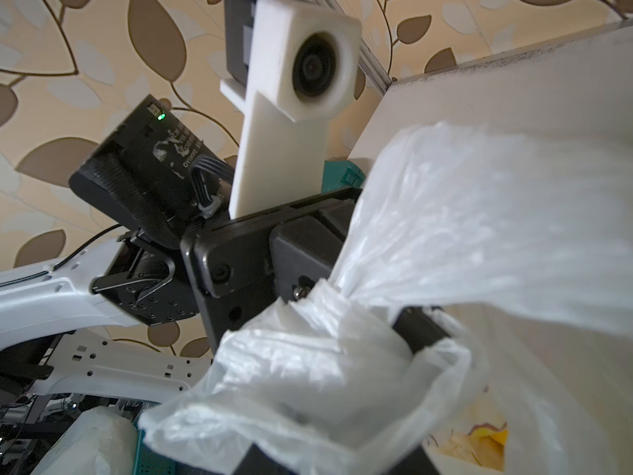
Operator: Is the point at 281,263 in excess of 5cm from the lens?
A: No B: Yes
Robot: B
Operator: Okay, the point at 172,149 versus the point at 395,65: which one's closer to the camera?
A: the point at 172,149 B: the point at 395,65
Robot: A
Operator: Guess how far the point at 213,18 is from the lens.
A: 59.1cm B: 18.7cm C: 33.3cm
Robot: A
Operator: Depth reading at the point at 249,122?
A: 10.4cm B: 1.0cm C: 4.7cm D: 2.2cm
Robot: A
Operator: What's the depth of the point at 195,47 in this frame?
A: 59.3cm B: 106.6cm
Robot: A
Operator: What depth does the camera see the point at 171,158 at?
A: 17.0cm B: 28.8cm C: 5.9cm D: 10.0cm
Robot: A
